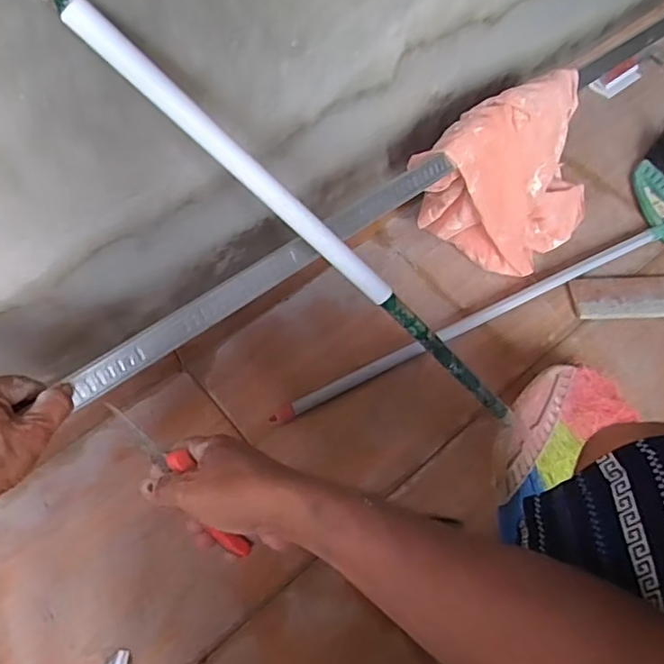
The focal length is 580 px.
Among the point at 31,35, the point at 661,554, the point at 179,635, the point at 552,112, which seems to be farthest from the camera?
the point at 552,112

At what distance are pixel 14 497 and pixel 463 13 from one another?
862mm

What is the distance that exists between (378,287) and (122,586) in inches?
19.35

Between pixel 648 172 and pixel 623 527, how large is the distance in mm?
896

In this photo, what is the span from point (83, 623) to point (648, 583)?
632mm

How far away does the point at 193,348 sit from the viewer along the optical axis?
0.868 meters

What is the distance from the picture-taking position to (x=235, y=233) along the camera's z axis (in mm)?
739

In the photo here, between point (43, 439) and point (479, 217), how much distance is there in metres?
0.637

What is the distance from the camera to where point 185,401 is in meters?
0.836

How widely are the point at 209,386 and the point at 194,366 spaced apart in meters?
0.038

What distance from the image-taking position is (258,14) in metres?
0.537

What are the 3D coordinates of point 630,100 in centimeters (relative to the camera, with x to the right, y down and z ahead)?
(60.5, -46.9, 117.3)

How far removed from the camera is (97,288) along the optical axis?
0.640 metres

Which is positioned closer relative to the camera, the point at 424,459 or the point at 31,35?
the point at 31,35

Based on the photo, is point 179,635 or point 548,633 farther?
point 179,635

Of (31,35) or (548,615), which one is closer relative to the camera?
(548,615)

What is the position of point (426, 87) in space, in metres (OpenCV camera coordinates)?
(0.132, -0.340, 0.811)

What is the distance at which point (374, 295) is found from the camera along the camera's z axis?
57.0 cm

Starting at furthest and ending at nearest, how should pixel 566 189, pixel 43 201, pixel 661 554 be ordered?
pixel 566 189, pixel 43 201, pixel 661 554

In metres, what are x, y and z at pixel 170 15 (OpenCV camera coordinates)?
(-0.132, -0.259, 0.479)

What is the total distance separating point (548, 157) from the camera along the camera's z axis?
0.847 meters

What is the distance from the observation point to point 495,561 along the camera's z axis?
13.62 inches

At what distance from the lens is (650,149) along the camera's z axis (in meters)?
1.120
